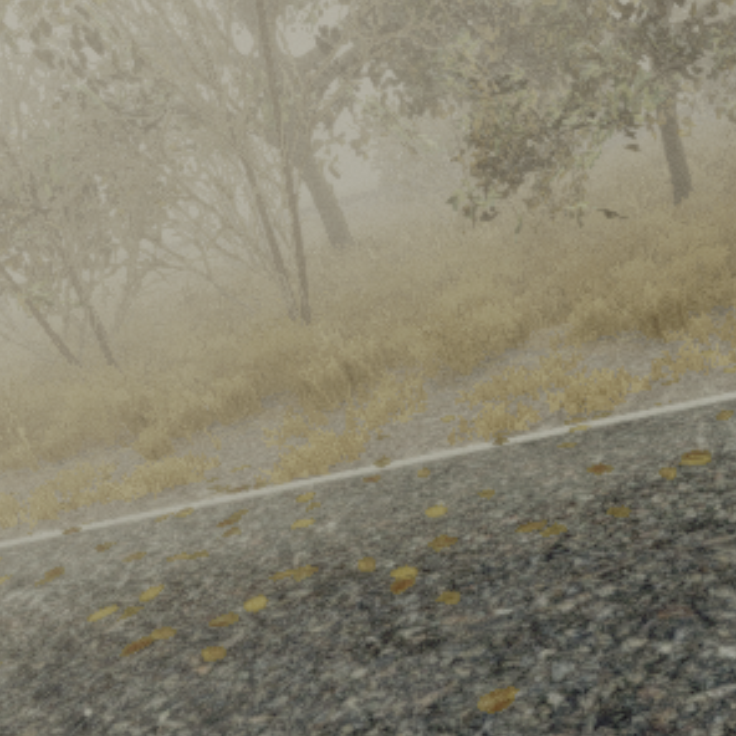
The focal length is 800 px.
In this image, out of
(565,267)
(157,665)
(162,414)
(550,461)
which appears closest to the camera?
(157,665)

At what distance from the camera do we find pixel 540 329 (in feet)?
28.0

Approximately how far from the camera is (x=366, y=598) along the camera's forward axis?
11.5 ft

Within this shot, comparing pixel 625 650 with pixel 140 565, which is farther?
pixel 140 565

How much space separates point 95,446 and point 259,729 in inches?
260

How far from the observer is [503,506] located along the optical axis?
13.2 feet

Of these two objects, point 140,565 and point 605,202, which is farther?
point 605,202

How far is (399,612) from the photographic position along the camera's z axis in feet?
10.7

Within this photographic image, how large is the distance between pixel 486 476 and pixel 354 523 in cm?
80

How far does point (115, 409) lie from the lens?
8.79m

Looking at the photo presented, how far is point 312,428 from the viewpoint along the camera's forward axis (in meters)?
7.21

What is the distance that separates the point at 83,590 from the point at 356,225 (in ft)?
65.0

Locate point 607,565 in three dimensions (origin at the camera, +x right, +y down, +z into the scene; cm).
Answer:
(99, 81, 310)

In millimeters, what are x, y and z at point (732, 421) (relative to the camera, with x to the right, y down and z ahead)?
(2044, 289, 4232)

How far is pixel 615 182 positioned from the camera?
15.3 m

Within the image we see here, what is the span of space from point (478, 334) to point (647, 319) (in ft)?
4.91

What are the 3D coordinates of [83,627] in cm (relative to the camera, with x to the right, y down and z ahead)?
(-141, 133, 414)

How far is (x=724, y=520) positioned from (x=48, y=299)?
33.8 feet

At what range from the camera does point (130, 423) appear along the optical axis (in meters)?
8.71

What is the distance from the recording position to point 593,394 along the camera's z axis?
5.44 meters

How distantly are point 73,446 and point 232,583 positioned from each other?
5.34 metres

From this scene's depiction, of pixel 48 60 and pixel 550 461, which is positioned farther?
pixel 48 60

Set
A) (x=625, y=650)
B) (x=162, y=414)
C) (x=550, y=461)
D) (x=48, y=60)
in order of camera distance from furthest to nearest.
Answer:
(x=48, y=60) → (x=162, y=414) → (x=550, y=461) → (x=625, y=650)
